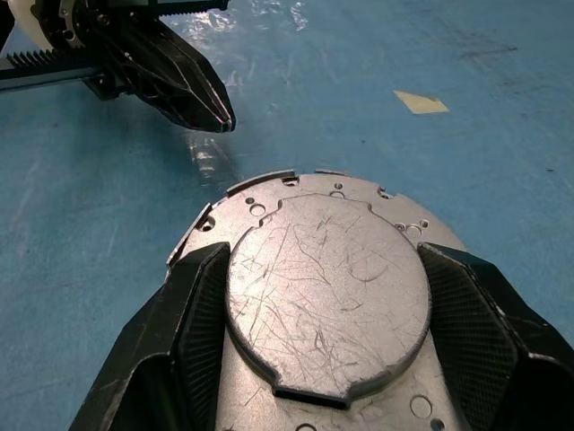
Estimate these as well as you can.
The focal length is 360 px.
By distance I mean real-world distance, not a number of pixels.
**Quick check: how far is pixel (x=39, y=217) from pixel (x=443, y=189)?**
20.5 cm

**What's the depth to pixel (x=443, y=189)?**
18.3 cm

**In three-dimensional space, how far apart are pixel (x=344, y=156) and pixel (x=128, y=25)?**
12.3 cm

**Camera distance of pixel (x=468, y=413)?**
7.3 cm

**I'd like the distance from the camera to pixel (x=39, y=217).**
17.2 cm

